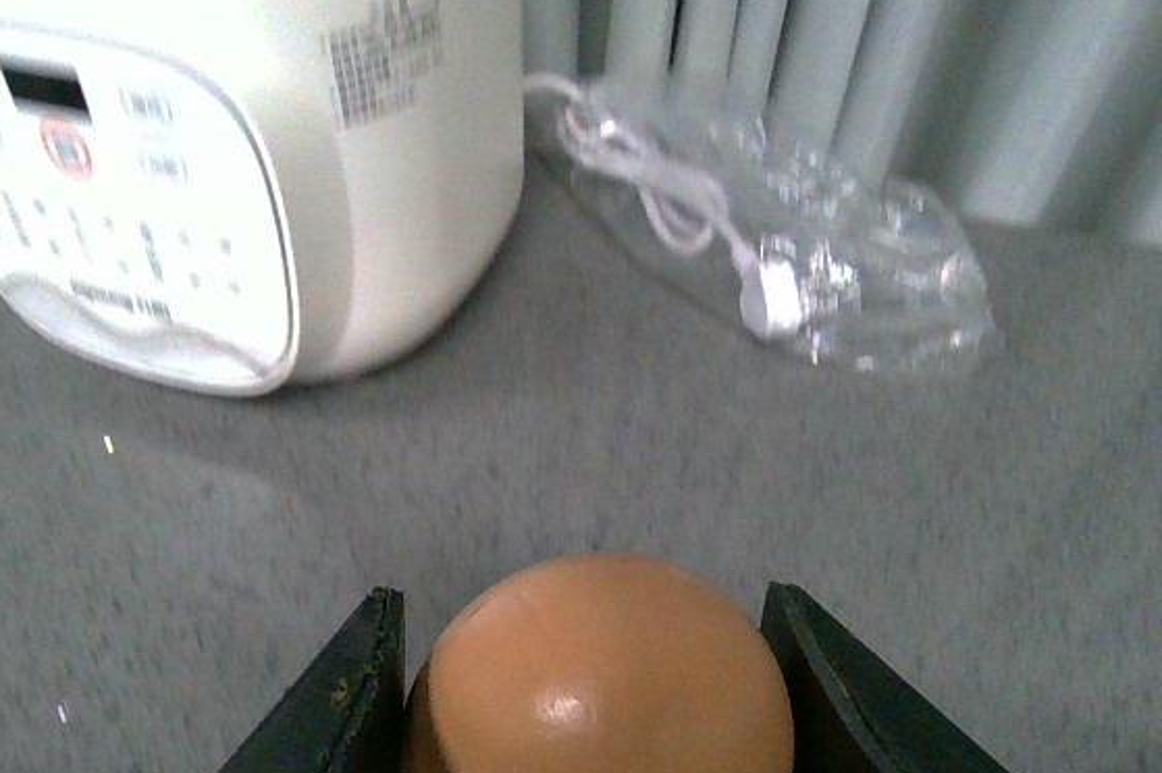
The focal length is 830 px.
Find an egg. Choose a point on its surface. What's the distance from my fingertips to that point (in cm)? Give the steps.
Where the fingertips would meet: at (563, 615), depth ≈ 10.0 cm
Egg: at (595, 767), depth ≈ 7.7 cm
Forward = object depth - fingertip depth = 7.7 - 10.0 = -2.3 cm
Right of the fingertips ≈ 0.1 cm
Down from the fingertips ≈ 0.9 cm
Distance = sqrt(forward^2 + right^2 + down^2) = sqrt((-2.3)^2 + 0.1^2 + 0.9^2) = 2.5 cm
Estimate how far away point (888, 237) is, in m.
0.349
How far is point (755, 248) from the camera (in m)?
0.375
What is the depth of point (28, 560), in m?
0.284
